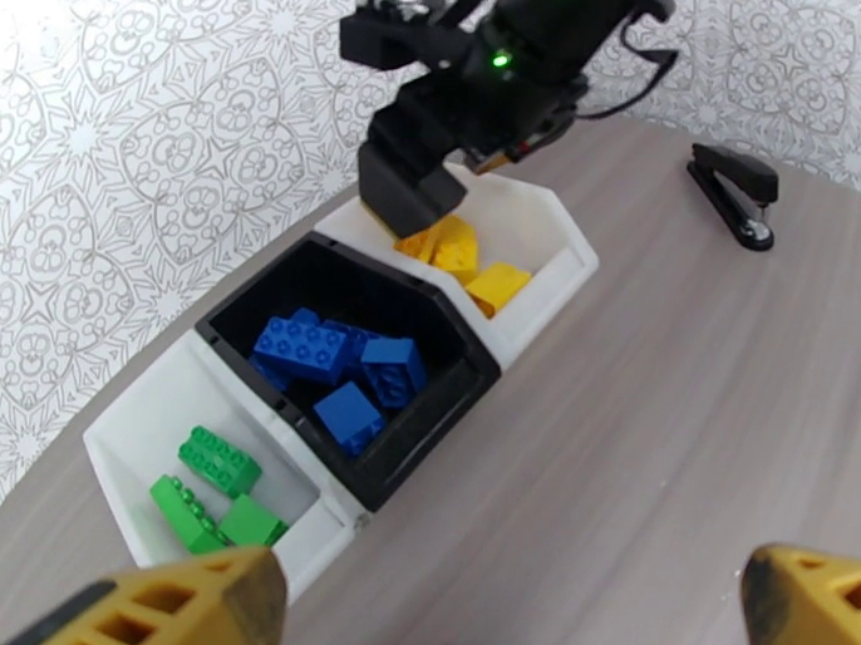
After a quarter turn clockwise of the image, which of the black stapler or the green brick near (215,458) lies closer to the left edge?
A: the green brick
B: the black stapler
A: the green brick
To stop the black stapler from being pushed sideways into the yellow lego near (501,281), which side of the black stapler should a stopper go on, left or right, as the camera sees it?
A: right
B: left
B: left
Suppose you tipped the photo onto its side so its top edge faced right. Which of the black stapler or the yellow lego near (501,281) would sit nearer the right edge?
A: the yellow lego
B: the black stapler
B: the black stapler
If the green brick near (215,458) were knocked straight sideways toward the farther of the photo's left and right edges, which edge would it head for, right or left?
A: right
B: left
A: right
If the green brick near (215,458) slid into the black stapler, which way would the black stapler get knocked from the camera's view, right or left?
A: left
B: right
B: right
